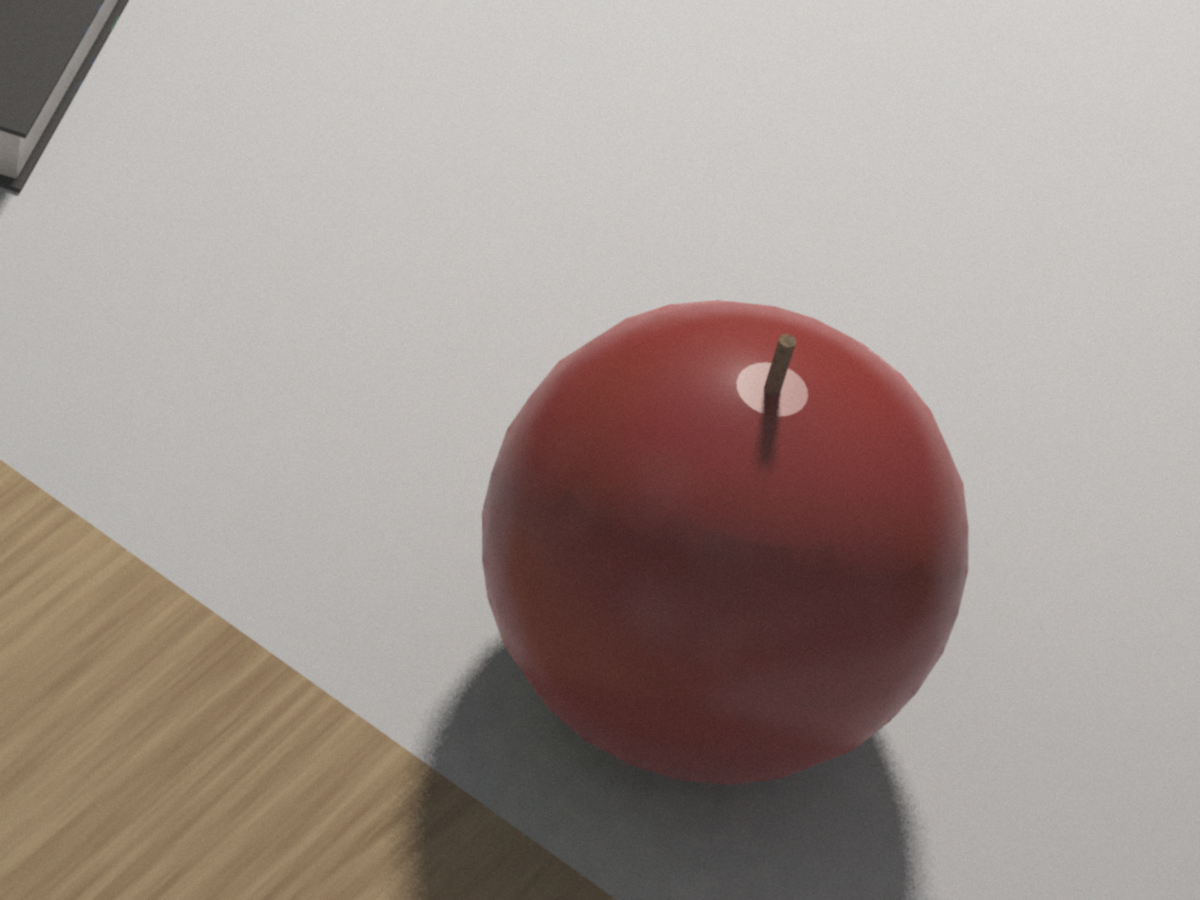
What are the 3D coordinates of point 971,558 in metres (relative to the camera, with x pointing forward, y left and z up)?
(0.636, -0.061, -0.018)

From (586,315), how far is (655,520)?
0.113 m

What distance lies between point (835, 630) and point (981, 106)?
0.186 m

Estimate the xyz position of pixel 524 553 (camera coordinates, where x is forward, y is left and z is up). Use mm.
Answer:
(562, 11, -15)

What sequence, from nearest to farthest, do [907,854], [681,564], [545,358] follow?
[681,564], [907,854], [545,358]

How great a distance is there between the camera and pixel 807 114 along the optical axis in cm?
70.1

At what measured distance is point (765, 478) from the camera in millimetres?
549

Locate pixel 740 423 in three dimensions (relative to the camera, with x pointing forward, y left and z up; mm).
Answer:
(554, -20, 4)

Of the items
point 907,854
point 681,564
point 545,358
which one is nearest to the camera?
point 681,564

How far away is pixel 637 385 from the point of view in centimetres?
56.0

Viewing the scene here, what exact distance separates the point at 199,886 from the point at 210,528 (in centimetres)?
6.9

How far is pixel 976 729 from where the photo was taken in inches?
24.06

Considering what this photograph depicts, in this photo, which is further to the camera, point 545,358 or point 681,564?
point 545,358

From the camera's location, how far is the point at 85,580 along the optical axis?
59.8 centimetres

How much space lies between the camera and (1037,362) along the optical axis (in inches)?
26.34

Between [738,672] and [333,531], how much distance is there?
9.0 cm

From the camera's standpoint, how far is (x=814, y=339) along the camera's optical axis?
1.869 feet

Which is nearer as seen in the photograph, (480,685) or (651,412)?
(651,412)

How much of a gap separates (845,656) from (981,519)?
0.308 feet

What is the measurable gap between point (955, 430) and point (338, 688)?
0.404ft

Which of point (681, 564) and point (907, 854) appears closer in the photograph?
point (681, 564)

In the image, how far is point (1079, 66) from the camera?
0.724 m

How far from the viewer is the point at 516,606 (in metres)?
0.566
